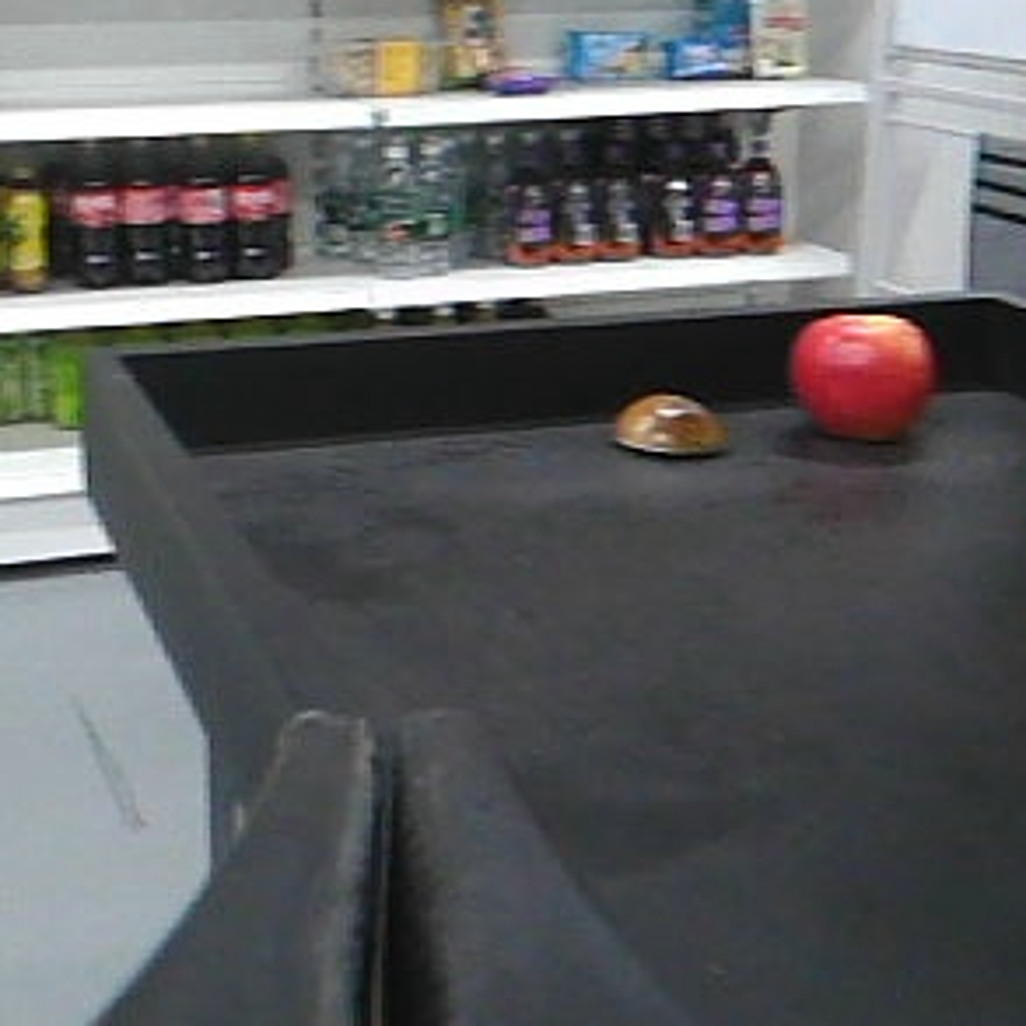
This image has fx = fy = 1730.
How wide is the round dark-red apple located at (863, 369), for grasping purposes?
around 98 mm
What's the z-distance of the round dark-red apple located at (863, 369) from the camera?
around 1180 mm
